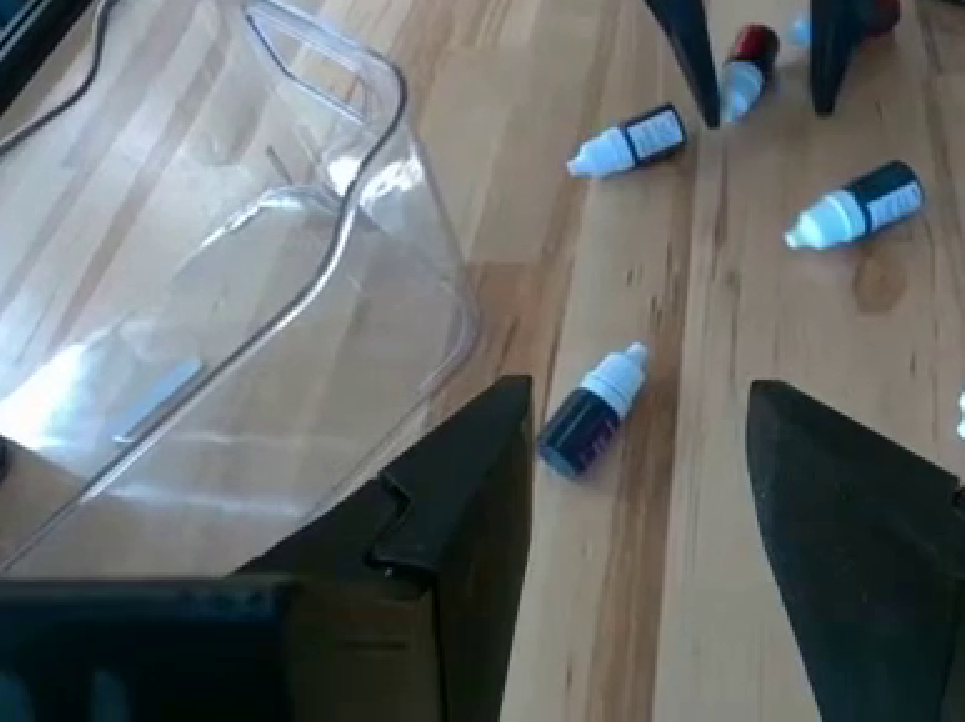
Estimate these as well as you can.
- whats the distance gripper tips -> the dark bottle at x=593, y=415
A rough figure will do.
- About 15 centimetres straight-line.
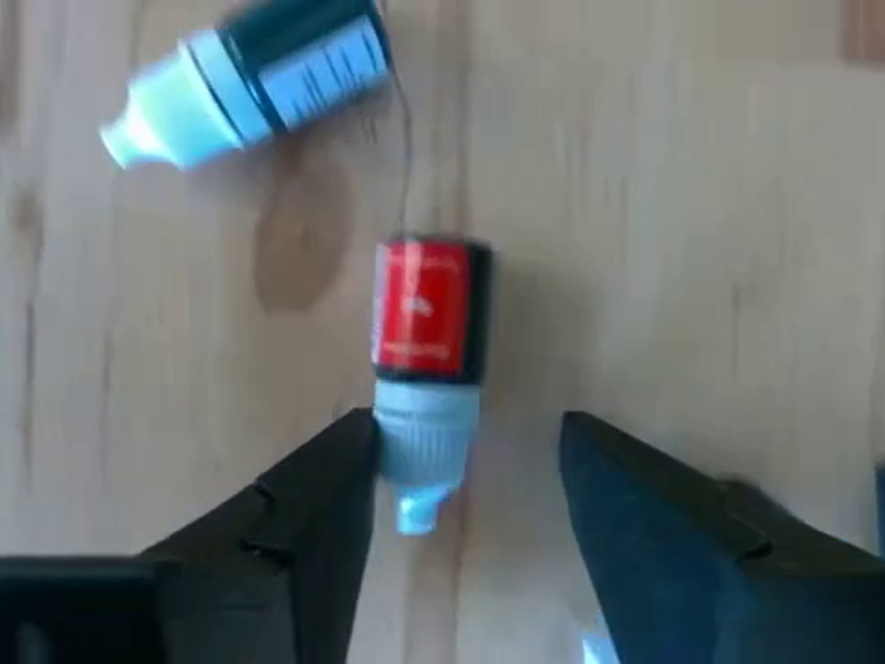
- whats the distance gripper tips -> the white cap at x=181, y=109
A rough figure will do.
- About 7 centimetres straight-line.
